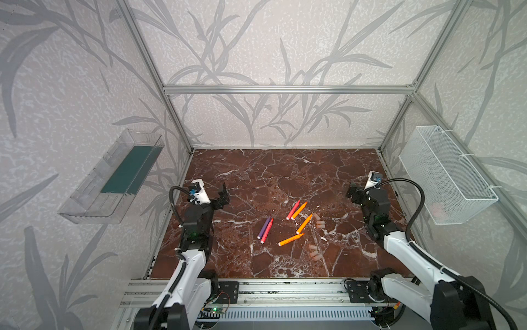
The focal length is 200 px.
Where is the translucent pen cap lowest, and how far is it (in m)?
(314, 253), 0.841 m
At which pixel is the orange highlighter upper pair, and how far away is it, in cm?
(293, 217), 94.4 cm
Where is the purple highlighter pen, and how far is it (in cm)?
(267, 220), 92.9 cm
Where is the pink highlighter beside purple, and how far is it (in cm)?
(270, 225), 91.5 cm
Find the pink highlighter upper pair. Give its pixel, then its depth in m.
(298, 201), 0.999 m
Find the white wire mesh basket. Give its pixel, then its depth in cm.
(447, 194), 78.5 cm
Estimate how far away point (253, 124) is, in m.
1.16
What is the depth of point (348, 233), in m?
0.91
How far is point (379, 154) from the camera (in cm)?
124.3
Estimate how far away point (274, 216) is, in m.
0.95
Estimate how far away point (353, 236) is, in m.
0.90
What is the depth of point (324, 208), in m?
0.99
